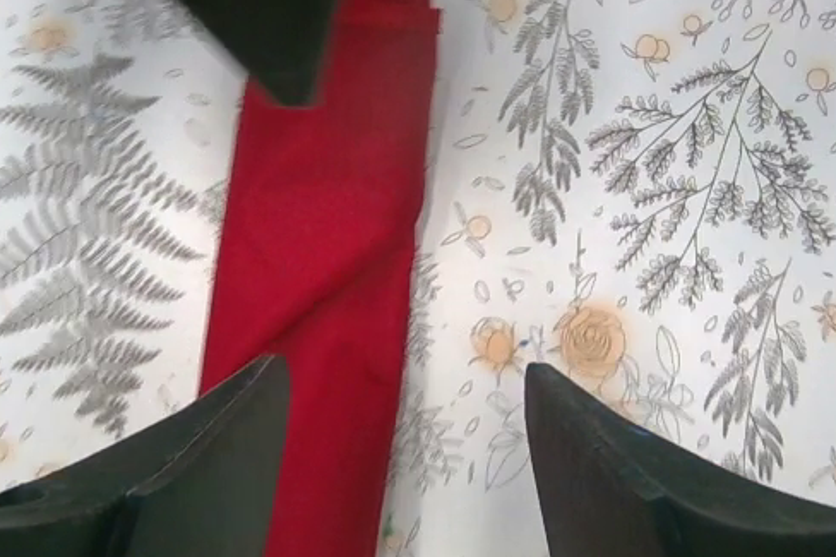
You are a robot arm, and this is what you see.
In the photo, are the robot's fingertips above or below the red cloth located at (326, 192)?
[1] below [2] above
[1] below

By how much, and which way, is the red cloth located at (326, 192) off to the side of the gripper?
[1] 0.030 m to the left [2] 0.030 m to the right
[1] 0.030 m to the left

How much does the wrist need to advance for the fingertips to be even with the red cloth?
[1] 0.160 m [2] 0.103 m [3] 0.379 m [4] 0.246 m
[2] 0.103 m

